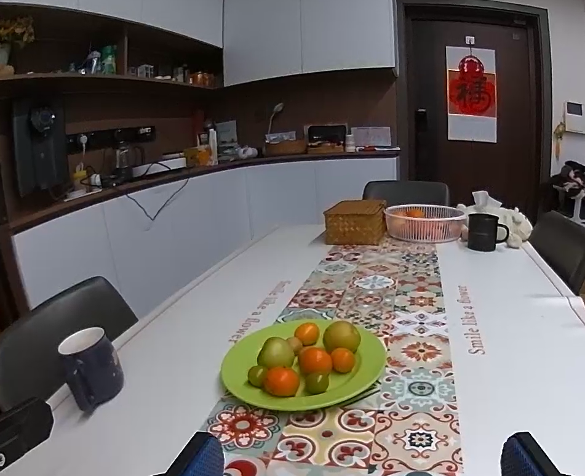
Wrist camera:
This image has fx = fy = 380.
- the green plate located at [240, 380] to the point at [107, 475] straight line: 206 mm
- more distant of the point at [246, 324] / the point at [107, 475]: The point at [246, 324]
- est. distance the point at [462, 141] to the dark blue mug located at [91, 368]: 2436 mm
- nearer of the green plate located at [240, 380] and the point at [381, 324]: The green plate located at [240, 380]
